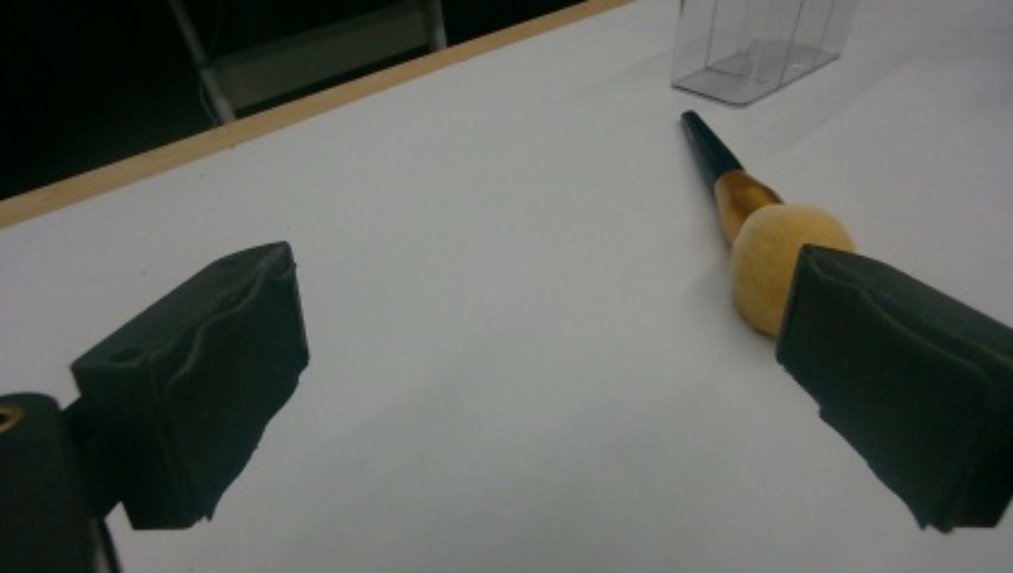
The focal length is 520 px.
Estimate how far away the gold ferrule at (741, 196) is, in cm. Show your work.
Physical size ≈ 2.3 cm
Opposite edges: (719, 215), (760, 182)
Apparent size = sqrt((760 - 719)^2 + (215 - 182)^2) = 53 px
Depth = focal length * physical size / apparent size = 520 * 2.3 / 53 = 22.6 cm
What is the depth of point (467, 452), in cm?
17.5
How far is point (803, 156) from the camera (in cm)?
29.3
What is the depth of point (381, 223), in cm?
27.9
